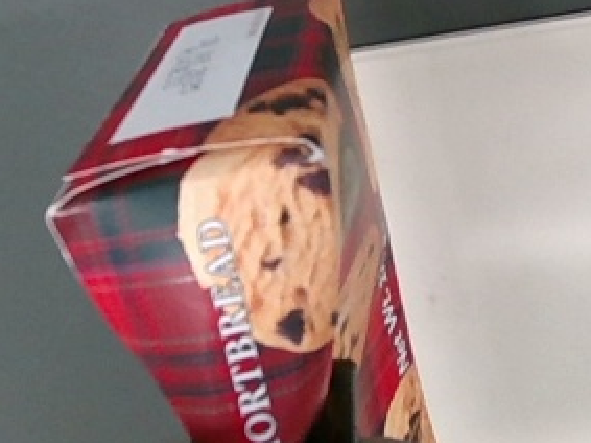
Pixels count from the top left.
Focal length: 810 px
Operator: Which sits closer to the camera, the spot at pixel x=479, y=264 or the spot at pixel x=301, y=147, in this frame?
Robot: The spot at pixel x=301, y=147.
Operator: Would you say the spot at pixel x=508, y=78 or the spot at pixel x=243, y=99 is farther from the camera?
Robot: The spot at pixel x=508, y=78.
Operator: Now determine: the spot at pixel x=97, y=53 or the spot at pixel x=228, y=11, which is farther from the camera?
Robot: The spot at pixel x=97, y=53.
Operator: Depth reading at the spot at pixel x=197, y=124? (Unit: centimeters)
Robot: About 10.9cm.
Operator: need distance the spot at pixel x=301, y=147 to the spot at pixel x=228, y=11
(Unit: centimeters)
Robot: About 6.2cm.
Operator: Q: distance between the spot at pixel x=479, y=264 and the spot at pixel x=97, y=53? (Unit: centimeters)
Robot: About 19.0cm.
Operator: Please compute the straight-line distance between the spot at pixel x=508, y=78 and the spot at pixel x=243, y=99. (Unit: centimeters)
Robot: About 22.8cm.
